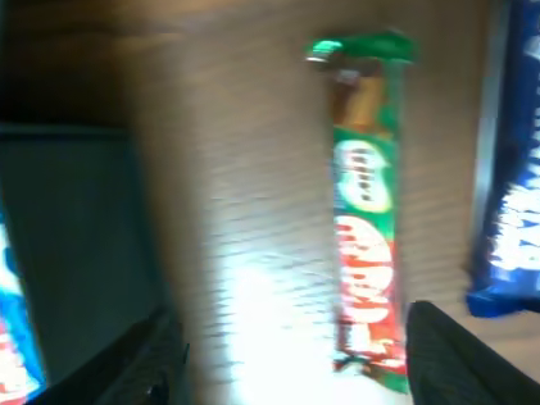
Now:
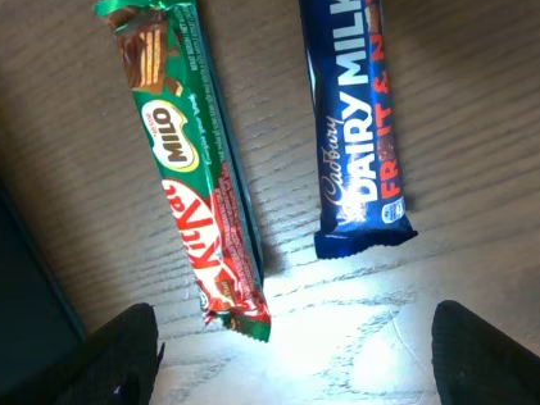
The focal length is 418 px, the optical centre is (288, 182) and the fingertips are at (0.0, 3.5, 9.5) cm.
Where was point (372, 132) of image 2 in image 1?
out of view
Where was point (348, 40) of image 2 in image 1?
out of view
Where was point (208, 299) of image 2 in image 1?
[354, 340]
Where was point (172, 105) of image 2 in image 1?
[375, 148]
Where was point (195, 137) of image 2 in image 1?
[391, 182]
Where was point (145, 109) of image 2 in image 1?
[342, 146]
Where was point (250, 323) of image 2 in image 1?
[384, 372]
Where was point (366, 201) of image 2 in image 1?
[529, 268]
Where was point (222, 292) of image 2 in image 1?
[373, 336]
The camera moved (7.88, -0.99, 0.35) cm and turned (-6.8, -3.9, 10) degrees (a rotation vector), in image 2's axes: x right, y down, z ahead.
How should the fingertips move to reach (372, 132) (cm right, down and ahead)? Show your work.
Match in image 1: out of view, so can't triangulate
Estimated depth ≈ 14.0 cm
Right of the camera = (x - centre x) · depth / focal length = (372 - 288) · 14.0 / 418 = 2.8 cm
Down from the camera = (y - centre y) · depth / focal length = (132 - 182) · 14.0 / 418 = -1.7 cm
Offset = (right, down, depth) - fingertips = (2.8, -1.7, 14.0) - (0.0, 3.5, 9.5) = (2.8, -5.2, 4.5) cm
Between the fingers? no
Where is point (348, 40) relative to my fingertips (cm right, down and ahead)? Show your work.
Match in image 1: out of view, so can't triangulate
Estimated depth ≈ 13.1 cm
Right of the camera = (x - centre x) · depth / focal length = (348 - 288) · 13.1 / 418 = 1.9 cm
Down from the camera = (y - centre y) · depth / focal length = (40 - 182) · 13.1 / 418 = -4.5 cm
Offset = (right, down, depth) - fingertips = (1.9, -4.5, 13.1) - (0.0, 3.5, 9.5) = (1.9, -8.0, 3.6) cm
Between the fingers? no
